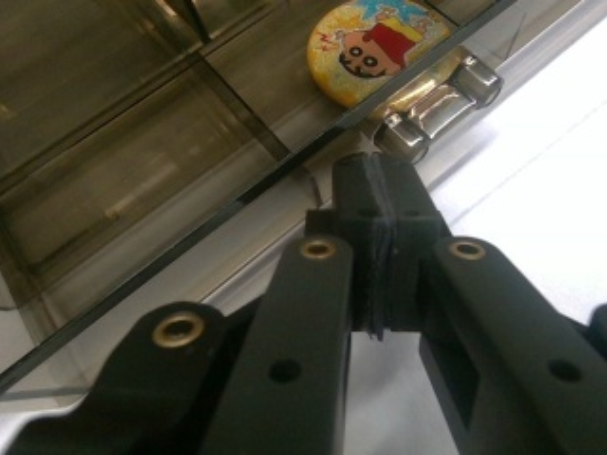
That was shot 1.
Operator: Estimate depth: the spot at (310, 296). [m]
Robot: 0.064
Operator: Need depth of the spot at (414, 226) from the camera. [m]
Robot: 0.077
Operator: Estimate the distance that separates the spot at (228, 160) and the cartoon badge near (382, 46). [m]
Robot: 0.056
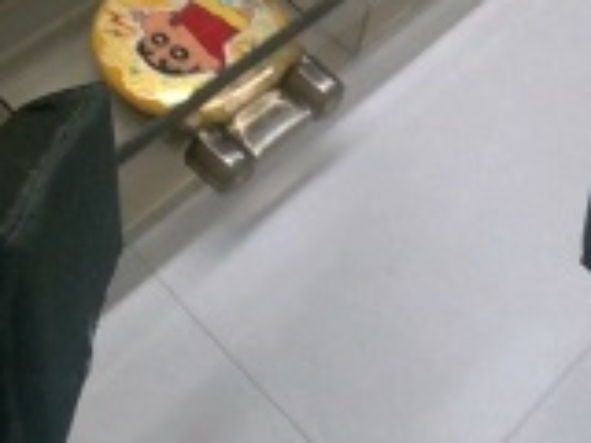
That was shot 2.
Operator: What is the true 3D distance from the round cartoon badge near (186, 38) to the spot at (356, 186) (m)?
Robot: 0.050
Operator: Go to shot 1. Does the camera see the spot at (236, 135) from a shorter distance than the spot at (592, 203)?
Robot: No.
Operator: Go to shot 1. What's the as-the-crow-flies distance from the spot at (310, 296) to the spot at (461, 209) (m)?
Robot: 0.062
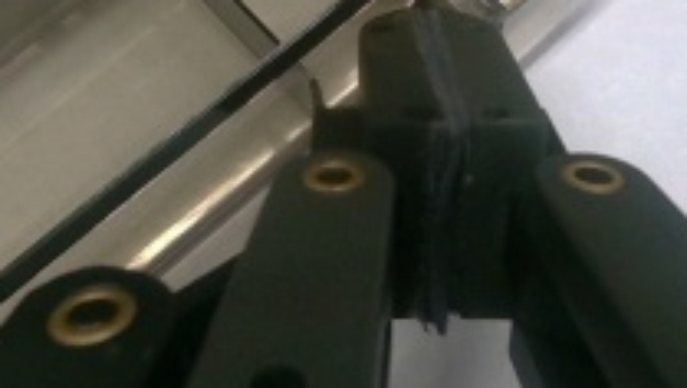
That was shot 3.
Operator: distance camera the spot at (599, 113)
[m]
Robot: 0.110
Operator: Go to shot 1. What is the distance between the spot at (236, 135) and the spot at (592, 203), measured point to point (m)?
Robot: 0.102
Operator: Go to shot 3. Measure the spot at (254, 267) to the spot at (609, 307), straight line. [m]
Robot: 0.031
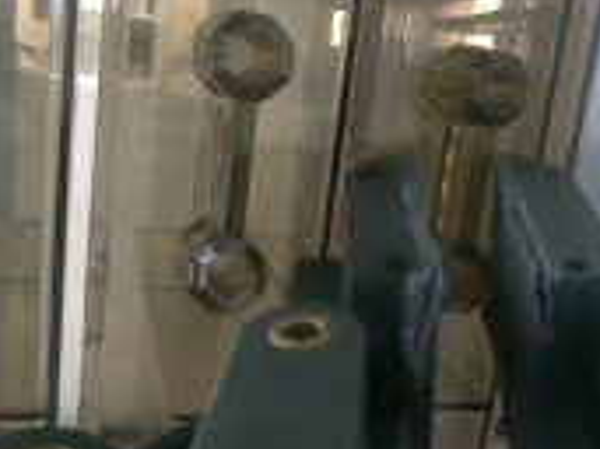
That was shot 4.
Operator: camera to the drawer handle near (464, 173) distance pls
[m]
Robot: 0.093
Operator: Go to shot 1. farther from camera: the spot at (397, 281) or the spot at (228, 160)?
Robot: spot at (228, 160)
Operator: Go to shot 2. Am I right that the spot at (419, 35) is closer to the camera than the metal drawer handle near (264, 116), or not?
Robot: No.
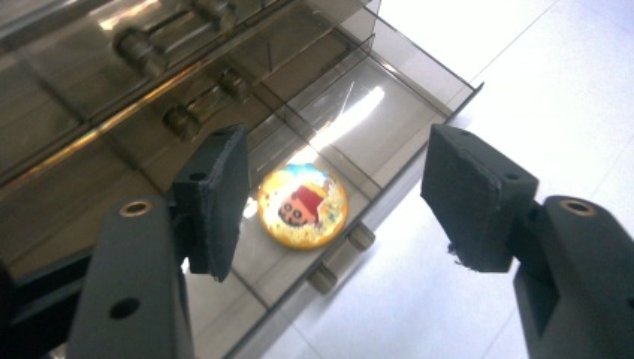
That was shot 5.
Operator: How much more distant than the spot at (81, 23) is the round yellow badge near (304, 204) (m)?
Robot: 0.081
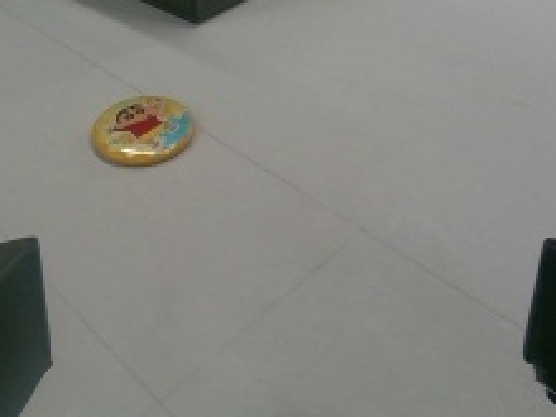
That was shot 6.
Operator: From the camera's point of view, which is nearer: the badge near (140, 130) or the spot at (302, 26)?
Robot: badge near (140, 130)
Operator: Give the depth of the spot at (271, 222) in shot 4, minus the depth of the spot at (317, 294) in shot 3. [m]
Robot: 0.028
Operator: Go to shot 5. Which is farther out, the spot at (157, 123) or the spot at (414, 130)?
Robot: spot at (414, 130)
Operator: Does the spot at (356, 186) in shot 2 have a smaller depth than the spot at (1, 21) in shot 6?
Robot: Yes.
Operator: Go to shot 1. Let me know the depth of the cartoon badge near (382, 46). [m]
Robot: 0.120
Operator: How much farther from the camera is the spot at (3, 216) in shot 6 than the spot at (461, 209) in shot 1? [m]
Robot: 0.095
